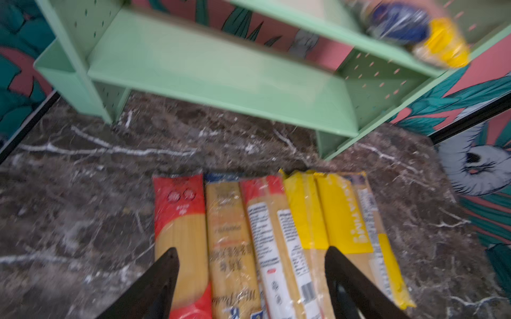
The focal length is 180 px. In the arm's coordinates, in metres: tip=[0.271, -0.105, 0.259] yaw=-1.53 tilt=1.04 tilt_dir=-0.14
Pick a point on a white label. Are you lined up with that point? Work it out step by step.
White label: pixel (279, 301)
Spot straight below the gripper: (205, 266)
Error right in the image ≈ 0.103 m
Error up in the image ≈ -0.040 m
Image right, in the arm's axes = (cos(yaw), sin(yaw)) = (cos(-1.53), sin(-1.53)) = (0.041, -0.999)
Image up, in the arm's axes = (-sin(yaw), cos(yaw)) = (0.999, 0.041)
Move = error right × image right + error up × image up = 0.103 × (0.041, -0.999) + (-0.040) × (0.999, 0.041) = (-0.036, -0.105) m
New position = tip + move = (0.271, -0.105) + (-0.036, -0.105) = (0.235, -0.210) m
Length of the move = √((-0.036)² + (-0.105)²) = 0.111 m
Lined up (within 0.02 m)? 0.111 ≥ 0.02, so no
